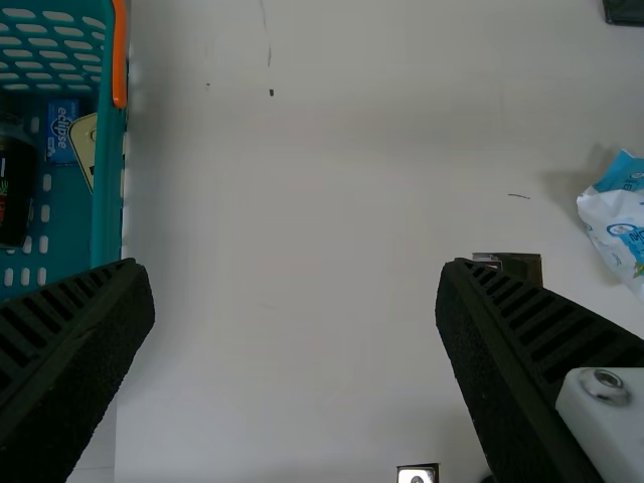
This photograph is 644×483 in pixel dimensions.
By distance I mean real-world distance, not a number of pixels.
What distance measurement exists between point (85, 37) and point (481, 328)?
1.458 ft

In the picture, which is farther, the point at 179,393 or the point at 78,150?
the point at 78,150

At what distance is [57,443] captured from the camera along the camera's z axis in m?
0.071

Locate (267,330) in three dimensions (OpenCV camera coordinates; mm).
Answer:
(-47, 82, 338)

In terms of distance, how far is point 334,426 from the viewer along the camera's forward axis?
1.098 feet

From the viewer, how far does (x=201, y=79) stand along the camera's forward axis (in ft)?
1.176

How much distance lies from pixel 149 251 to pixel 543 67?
1.396 ft

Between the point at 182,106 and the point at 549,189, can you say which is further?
the point at 549,189

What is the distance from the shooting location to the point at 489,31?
40.0cm

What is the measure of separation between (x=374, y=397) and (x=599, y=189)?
0.937 ft

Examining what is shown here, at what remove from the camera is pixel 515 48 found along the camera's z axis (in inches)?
15.77

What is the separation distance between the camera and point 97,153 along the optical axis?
27.6 centimetres

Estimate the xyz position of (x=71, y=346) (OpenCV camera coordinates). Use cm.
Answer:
(-4.9, 2.2, 7.7)

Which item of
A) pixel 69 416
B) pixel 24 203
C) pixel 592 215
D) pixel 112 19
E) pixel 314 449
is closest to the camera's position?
pixel 69 416

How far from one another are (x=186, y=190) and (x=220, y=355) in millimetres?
145

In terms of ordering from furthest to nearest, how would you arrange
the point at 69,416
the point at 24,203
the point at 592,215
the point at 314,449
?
the point at 24,203 > the point at 592,215 > the point at 314,449 > the point at 69,416

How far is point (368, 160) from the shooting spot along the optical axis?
1.205 feet

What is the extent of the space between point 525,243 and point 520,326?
1.087ft

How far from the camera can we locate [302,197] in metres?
0.356

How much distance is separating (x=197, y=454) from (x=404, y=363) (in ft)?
0.620

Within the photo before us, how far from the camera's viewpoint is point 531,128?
391mm

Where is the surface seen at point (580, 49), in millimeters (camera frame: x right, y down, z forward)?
(272, -195, 409)
